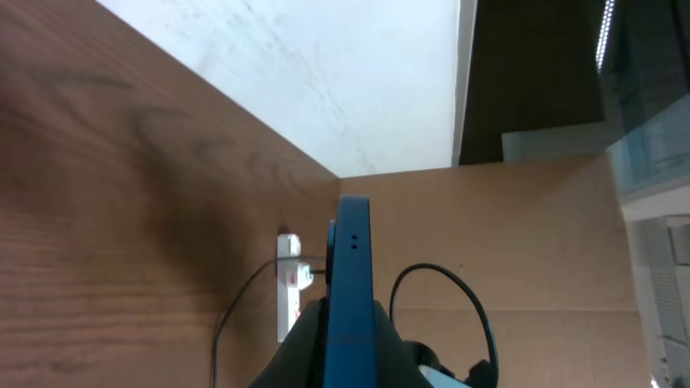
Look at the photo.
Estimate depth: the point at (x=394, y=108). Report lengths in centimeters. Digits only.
61.8

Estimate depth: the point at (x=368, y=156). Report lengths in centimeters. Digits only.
91.7

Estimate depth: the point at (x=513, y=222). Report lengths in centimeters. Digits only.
96.1

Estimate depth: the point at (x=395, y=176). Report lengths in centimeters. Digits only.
109.3

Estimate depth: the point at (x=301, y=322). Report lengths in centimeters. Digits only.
7.7

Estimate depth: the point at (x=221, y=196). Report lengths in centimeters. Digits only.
53.1

